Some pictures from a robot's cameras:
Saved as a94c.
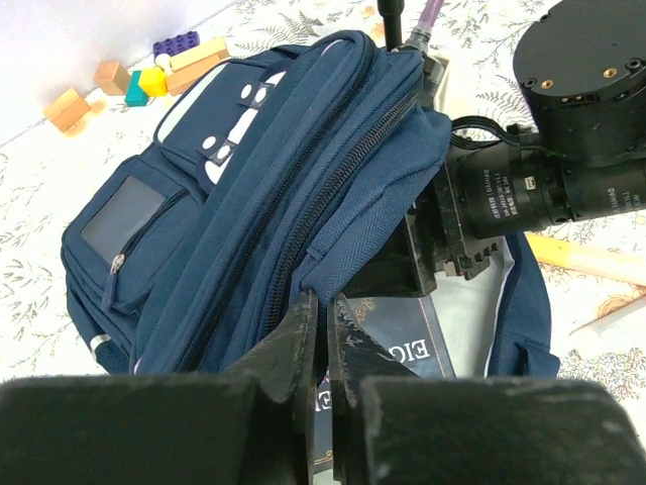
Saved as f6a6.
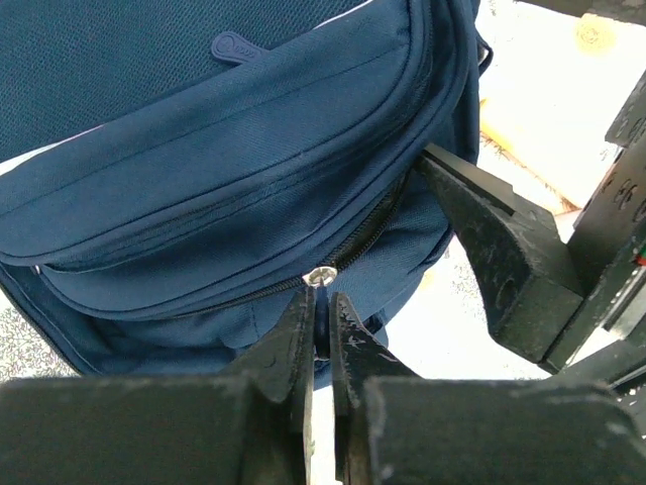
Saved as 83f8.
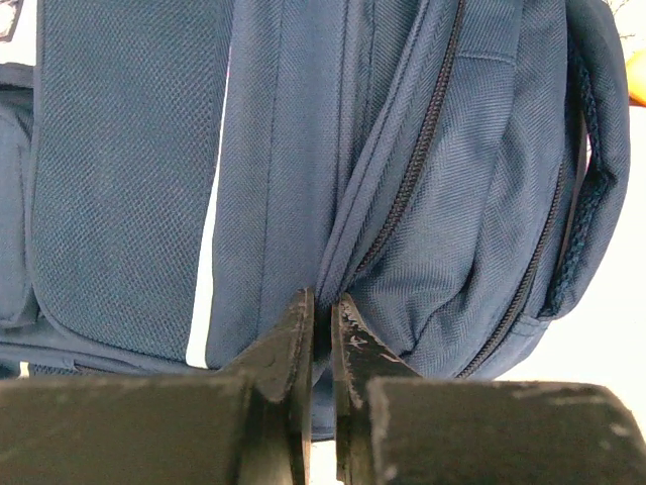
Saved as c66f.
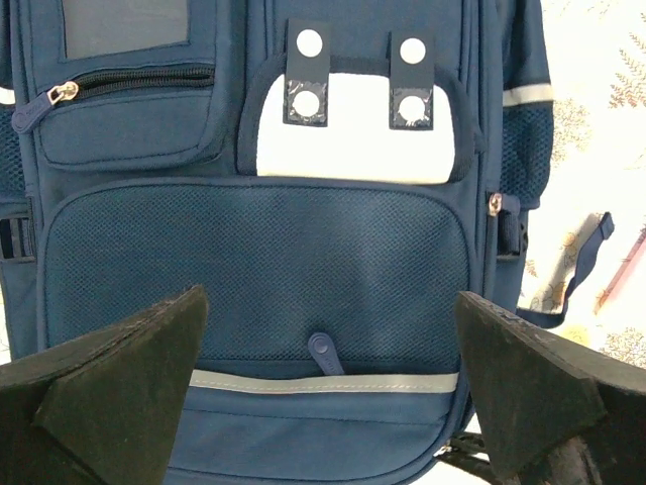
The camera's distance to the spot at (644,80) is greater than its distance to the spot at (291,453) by 11.3 centimeters.
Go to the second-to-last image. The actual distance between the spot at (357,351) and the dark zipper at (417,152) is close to 7.2 centimeters.
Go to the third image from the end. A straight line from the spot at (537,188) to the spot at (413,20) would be 22.3 centimeters long.
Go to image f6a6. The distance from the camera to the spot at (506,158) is 34.4 centimeters.
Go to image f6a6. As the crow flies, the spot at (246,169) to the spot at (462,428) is 15.6 centimeters.
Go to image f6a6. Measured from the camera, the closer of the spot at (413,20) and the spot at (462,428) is the spot at (462,428).
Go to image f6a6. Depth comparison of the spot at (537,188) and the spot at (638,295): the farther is the spot at (537,188).
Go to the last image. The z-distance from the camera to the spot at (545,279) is 34.6 centimeters.
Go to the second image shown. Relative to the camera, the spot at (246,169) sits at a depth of 17.6 centimeters.
